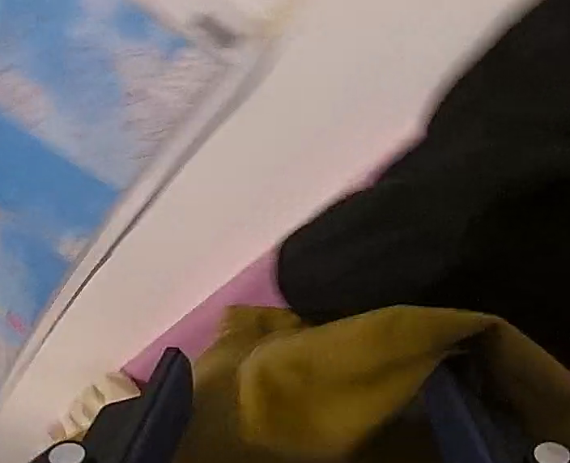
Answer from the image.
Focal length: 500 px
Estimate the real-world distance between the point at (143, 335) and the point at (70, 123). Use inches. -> Roughly 10 in in a straight line.
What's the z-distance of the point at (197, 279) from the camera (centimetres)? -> The point at (197, 279) sits about 43 cm away.
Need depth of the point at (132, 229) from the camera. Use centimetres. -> The camera is 40 cm from the point at (132, 229).
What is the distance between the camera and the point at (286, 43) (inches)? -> The point at (286, 43) sits about 11 in away.
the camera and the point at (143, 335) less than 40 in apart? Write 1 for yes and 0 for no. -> 1
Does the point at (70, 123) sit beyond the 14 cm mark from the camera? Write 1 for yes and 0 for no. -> 1
